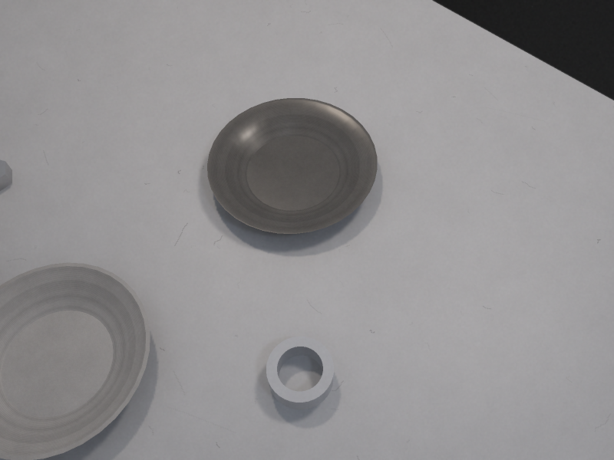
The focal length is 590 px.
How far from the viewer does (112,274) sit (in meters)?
0.451

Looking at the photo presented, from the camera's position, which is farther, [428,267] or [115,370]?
[428,267]

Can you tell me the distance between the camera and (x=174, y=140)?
54.6 centimetres

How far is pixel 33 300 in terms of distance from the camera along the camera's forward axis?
454 millimetres

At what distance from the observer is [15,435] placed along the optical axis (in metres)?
0.400

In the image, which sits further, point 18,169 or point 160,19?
point 160,19

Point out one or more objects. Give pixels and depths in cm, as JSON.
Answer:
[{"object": "plate", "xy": [66, 356], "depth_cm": 43.7}]

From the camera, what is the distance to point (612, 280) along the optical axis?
46.0 cm

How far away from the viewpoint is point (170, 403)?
42.1cm

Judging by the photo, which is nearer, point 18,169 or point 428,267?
point 428,267

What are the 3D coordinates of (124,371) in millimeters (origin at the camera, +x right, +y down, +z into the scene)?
(-129, 100, 422)

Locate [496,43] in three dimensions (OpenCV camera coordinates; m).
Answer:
(0.191, -0.188, 0.599)

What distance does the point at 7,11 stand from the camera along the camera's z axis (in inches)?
25.45

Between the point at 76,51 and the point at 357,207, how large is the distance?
34.9cm

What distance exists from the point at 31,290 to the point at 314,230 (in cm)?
22.1

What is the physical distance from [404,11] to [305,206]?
267 mm

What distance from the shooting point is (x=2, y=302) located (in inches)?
17.59

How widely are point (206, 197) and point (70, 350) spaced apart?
0.537ft
